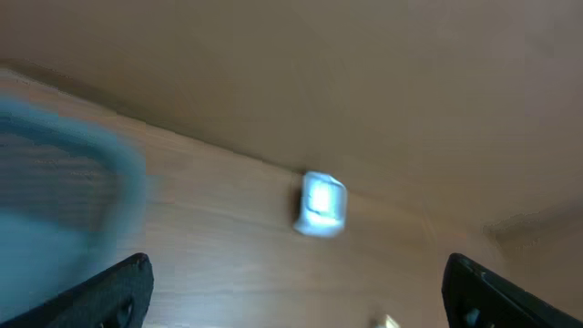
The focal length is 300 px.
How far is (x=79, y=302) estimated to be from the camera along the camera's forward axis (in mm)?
65

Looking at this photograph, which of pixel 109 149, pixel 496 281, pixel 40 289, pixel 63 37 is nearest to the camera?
pixel 496 281

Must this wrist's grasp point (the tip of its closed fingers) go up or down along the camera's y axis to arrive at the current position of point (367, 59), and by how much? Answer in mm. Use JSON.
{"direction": "up", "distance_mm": 209}

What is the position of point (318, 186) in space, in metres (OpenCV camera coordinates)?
(0.058, 0.049, 0.678)

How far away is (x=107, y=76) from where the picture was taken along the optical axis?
1.801ft

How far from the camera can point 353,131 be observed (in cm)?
64.7

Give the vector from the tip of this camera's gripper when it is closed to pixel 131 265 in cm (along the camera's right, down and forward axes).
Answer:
(-4.6, -0.5, -1.1)

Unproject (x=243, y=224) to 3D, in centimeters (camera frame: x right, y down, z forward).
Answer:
(-10.6, 12.9, 64.1)

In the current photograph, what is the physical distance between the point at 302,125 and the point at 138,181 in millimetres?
350

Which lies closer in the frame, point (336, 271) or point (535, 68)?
point (535, 68)

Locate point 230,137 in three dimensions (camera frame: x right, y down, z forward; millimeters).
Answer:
(-145, -64, 682)

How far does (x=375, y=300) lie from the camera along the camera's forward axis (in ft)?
2.318

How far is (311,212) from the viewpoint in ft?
2.159

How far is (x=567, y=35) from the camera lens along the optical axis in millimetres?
436

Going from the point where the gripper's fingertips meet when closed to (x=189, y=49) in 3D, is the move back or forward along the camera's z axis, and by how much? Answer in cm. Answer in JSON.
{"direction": "forward", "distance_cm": 39.9}

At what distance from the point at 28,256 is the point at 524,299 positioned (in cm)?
57.4

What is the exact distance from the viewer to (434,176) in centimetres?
78.0

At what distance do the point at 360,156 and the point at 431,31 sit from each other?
0.333 metres

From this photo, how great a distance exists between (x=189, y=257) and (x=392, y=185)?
560 mm

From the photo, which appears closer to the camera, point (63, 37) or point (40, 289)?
point (40, 289)

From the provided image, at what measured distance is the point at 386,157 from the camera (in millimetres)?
719

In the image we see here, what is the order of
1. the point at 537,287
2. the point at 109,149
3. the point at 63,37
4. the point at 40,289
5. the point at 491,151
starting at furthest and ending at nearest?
the point at 537,287
the point at 491,151
the point at 109,149
the point at 63,37
the point at 40,289

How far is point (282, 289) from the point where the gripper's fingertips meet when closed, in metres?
0.564

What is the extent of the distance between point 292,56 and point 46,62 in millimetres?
447

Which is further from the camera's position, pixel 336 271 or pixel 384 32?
pixel 336 271

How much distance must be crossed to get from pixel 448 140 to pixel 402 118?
138mm

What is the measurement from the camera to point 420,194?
86.2 centimetres
